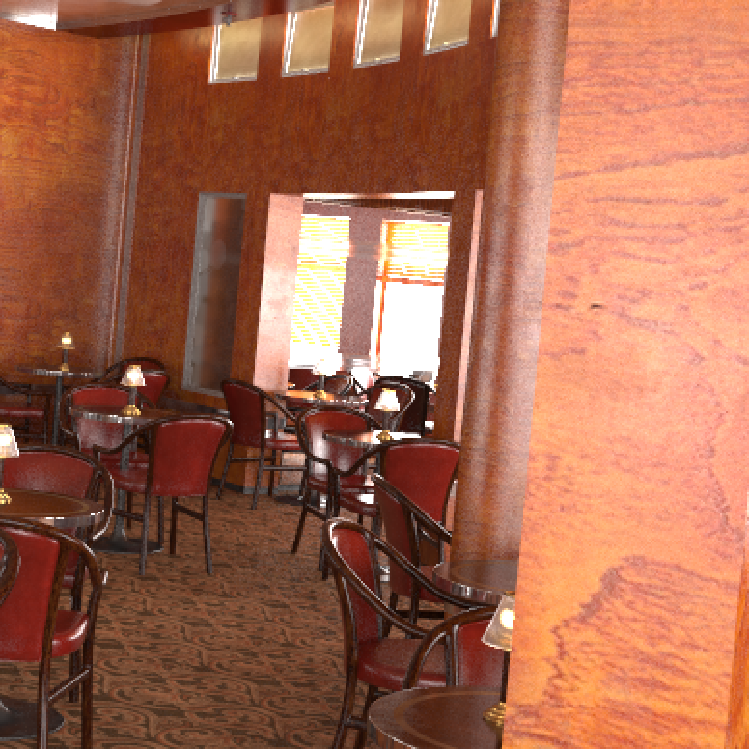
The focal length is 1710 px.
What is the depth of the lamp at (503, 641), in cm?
337.5
